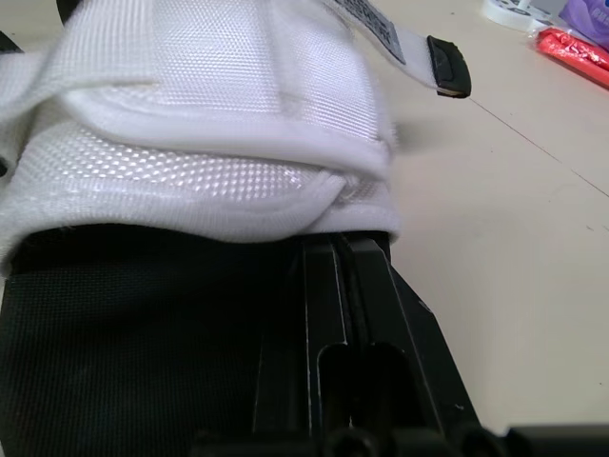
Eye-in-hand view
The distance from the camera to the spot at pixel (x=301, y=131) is 69 mm.
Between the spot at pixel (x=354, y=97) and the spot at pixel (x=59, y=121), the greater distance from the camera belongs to the spot at pixel (x=354, y=97).
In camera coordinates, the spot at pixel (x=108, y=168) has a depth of 60 mm.
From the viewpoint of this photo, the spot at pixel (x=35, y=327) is 69 mm away.
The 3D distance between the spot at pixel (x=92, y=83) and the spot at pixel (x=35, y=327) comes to 47 mm.
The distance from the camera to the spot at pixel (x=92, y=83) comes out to 63 mm.
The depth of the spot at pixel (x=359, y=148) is 77 mm.
